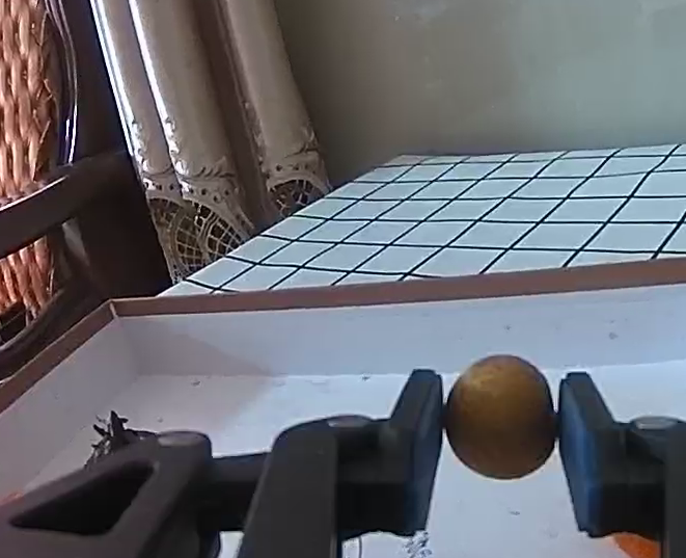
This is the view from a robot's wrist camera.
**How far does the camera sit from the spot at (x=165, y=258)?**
862 millimetres

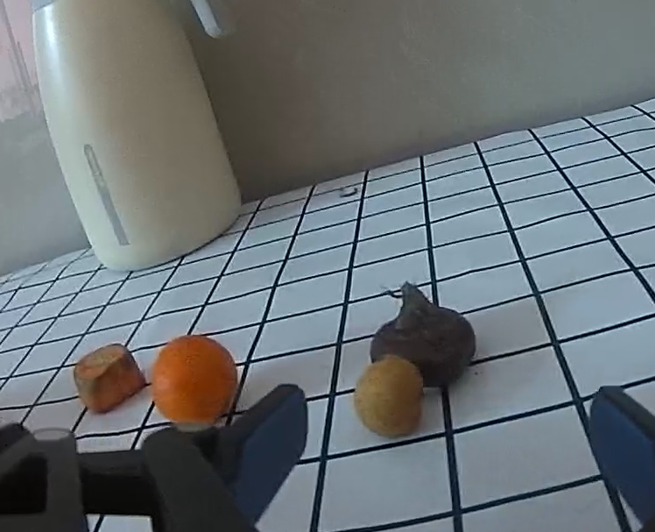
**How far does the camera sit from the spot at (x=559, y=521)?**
165 millimetres

